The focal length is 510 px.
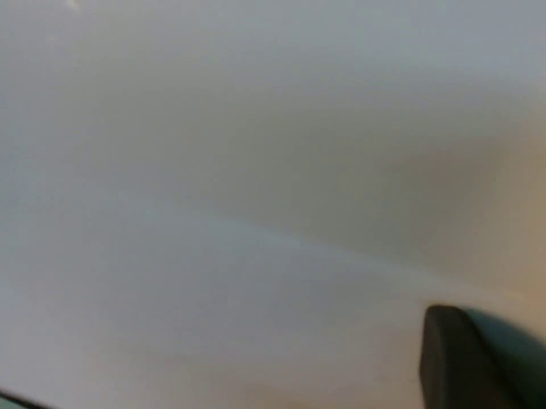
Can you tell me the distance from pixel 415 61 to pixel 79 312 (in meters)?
0.112

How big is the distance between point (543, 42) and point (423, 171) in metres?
0.033

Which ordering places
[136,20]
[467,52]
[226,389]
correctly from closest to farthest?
[467,52], [136,20], [226,389]

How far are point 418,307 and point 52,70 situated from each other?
0.344 ft

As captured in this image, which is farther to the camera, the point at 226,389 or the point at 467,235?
the point at 226,389

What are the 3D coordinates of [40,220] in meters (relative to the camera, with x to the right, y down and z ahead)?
(-0.062, 0.004, 0.145)

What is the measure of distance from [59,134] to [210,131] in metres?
0.042

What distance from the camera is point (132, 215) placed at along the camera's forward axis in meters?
0.134

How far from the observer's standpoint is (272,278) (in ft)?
0.413

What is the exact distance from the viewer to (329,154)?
0.113 metres

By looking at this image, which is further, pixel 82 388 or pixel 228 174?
pixel 82 388

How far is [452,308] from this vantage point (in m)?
0.105

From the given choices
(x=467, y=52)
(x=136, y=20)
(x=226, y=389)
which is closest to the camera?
(x=467, y=52)

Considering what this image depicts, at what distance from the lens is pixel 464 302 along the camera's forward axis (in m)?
0.110

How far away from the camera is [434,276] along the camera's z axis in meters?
0.112

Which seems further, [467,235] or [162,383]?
[162,383]

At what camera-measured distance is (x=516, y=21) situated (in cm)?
9.5

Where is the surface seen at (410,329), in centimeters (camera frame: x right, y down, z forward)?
(3.2, 2.9, 11.7)

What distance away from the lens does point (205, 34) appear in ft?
0.381

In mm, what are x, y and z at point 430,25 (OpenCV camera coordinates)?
(31, -35, 100)

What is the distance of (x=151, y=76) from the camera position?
0.403 ft

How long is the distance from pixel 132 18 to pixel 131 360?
3.59 inches

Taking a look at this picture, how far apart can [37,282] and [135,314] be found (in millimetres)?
31
